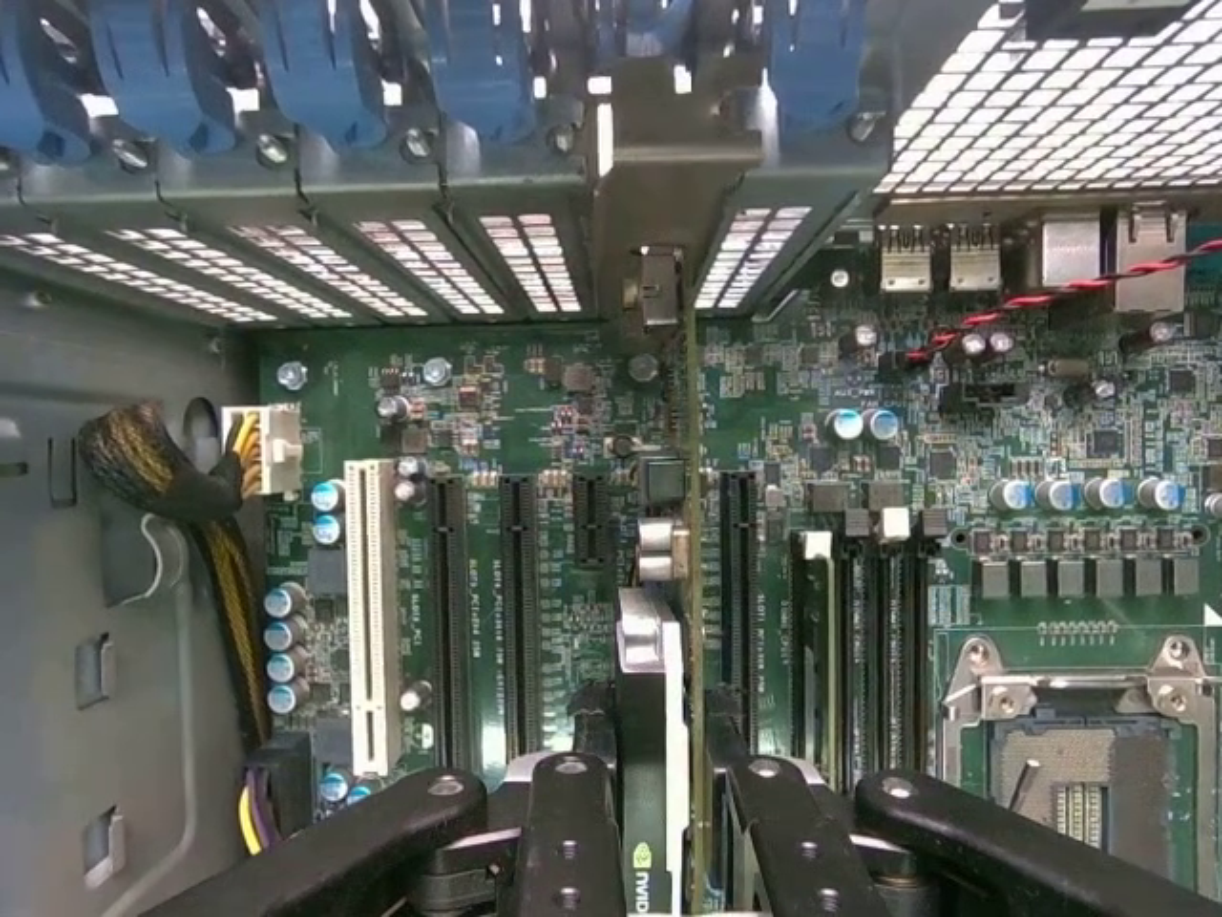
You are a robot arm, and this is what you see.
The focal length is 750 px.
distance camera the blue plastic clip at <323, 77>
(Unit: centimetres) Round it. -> 9 cm
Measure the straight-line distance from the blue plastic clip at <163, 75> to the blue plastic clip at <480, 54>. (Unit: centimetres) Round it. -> 4 cm
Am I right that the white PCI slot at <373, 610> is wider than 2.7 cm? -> no
